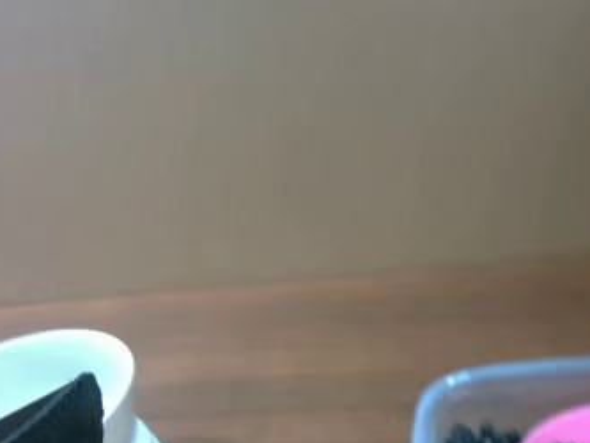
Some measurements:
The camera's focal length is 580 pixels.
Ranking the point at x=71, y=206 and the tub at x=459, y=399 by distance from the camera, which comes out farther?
The point at x=71, y=206
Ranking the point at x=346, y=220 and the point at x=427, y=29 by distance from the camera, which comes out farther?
The point at x=346, y=220
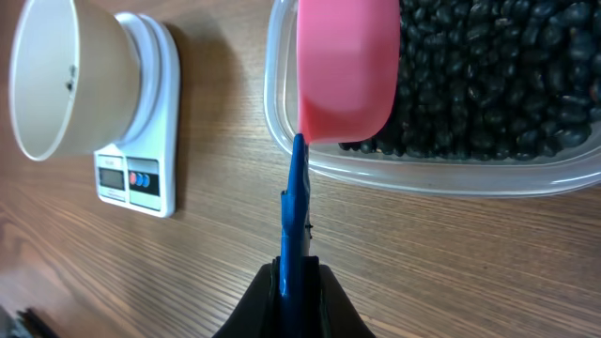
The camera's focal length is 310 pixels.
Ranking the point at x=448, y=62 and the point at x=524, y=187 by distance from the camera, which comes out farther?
The point at x=448, y=62
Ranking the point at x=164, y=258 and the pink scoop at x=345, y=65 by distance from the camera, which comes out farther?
The point at x=164, y=258
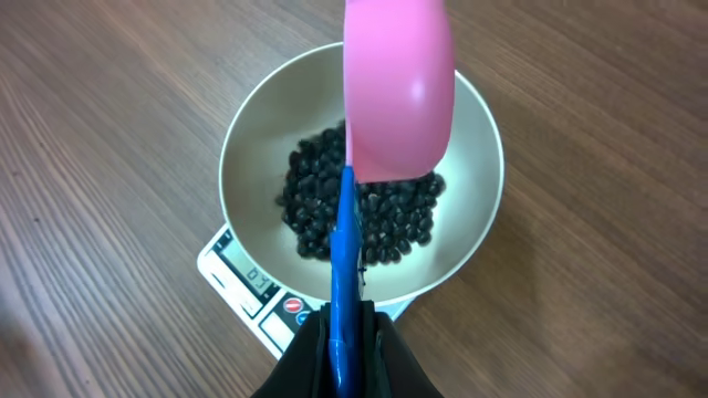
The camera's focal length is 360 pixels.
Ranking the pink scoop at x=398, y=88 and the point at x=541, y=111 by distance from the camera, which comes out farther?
The point at x=541, y=111
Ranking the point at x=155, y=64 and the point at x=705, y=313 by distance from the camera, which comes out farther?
The point at x=155, y=64
